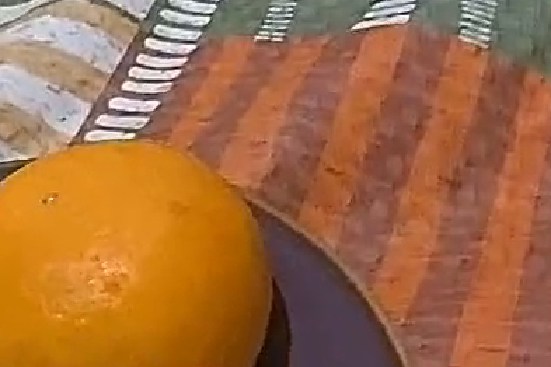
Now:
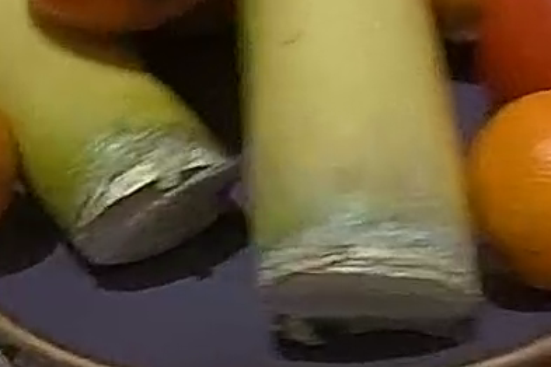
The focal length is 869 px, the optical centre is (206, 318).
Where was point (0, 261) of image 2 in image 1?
out of view
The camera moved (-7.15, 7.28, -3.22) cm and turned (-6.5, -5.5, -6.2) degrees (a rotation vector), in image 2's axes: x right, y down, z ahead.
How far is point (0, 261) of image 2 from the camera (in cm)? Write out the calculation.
Same point in image 1: out of view, so can't triangulate
Depth ~ 17.5 cm
